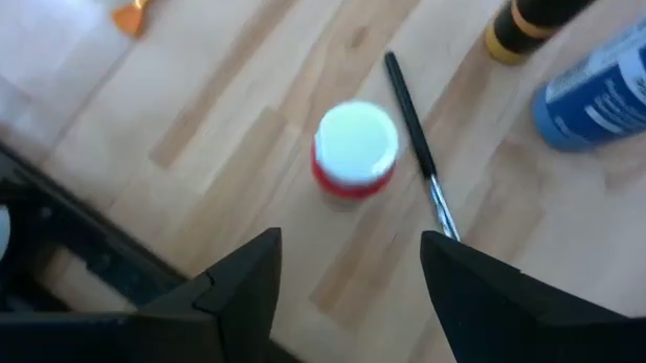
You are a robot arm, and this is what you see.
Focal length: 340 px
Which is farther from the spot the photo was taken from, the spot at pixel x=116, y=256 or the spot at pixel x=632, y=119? spot at pixel x=116, y=256
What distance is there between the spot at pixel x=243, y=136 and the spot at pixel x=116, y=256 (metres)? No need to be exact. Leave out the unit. 0.10
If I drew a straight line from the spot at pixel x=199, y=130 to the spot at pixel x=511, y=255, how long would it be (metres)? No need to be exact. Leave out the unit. 0.20
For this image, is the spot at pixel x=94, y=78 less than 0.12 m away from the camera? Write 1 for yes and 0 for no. 0
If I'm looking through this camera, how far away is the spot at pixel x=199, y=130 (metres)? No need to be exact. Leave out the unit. 0.21
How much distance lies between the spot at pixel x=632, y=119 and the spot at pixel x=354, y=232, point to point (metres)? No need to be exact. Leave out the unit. 0.14
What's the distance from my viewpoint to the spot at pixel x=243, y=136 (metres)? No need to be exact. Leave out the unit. 0.21
